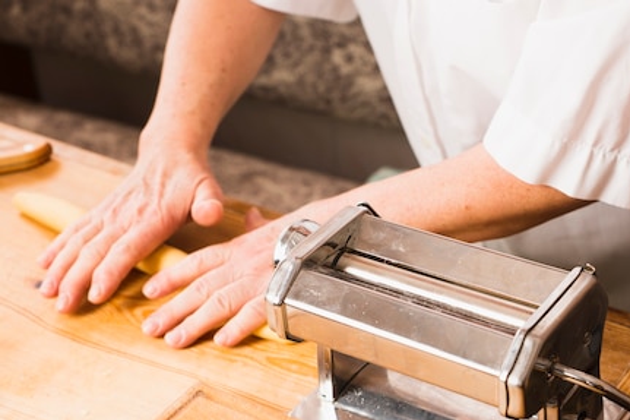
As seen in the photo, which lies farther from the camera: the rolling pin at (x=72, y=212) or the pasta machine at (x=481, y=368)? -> rolling pin
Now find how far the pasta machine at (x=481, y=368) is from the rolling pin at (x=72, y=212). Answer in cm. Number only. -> 44.8
